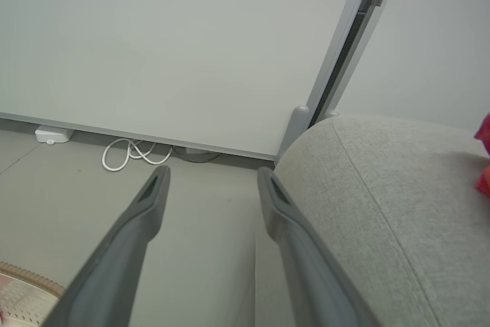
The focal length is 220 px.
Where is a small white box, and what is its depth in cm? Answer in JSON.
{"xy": [51, 135], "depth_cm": 67.2}
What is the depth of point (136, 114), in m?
0.605
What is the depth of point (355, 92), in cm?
51.7
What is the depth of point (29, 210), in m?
0.491
